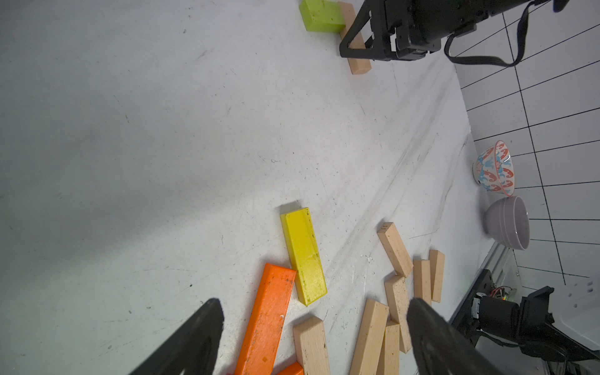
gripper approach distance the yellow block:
99 mm.
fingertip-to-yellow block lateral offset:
Left 7 mm.
